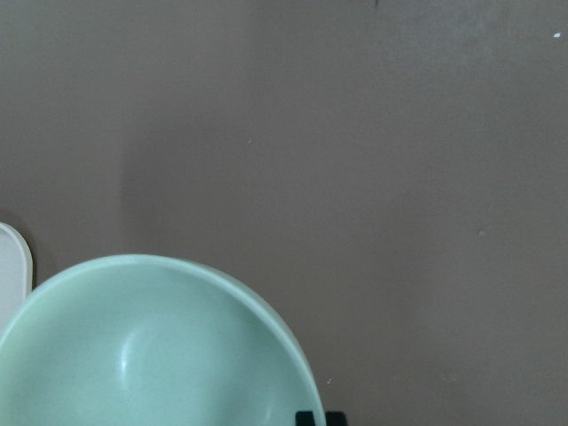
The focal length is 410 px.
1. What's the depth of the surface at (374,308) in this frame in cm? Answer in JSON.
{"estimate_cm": 26.7}
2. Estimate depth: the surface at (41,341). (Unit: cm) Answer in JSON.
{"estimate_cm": 18.5}
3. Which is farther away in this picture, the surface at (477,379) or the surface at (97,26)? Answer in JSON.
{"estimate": "surface at (97,26)"}
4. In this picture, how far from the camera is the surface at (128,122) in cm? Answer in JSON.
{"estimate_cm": 30.2}
